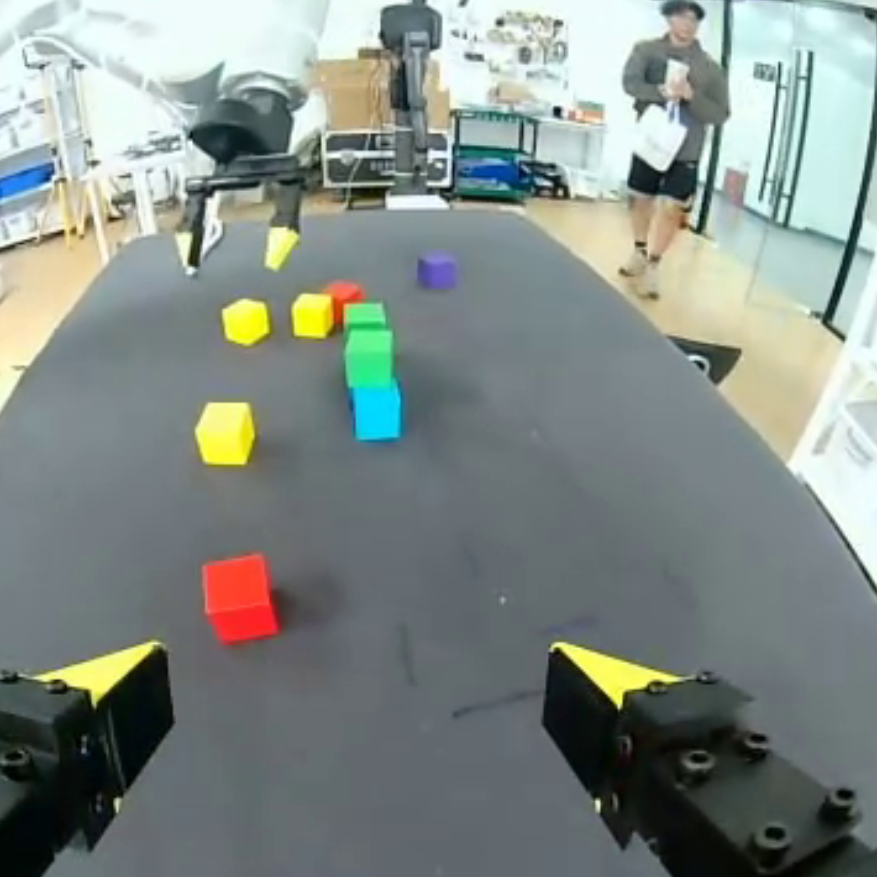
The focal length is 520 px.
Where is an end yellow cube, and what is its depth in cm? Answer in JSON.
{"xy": [226, 431], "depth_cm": 32.4}
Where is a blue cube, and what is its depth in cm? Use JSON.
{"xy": [379, 413], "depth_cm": 34.9}
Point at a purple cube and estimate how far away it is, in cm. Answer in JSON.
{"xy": [436, 270], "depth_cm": 54.1}
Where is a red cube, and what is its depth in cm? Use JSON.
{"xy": [238, 596], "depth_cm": 23.2}
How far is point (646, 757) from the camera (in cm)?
6.0
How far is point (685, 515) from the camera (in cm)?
30.5
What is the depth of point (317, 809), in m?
0.184
